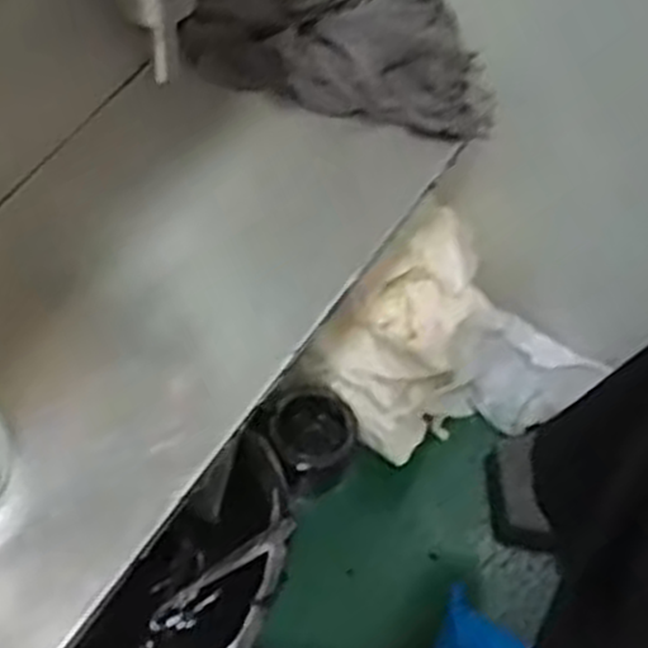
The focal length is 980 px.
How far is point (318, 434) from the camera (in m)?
0.729
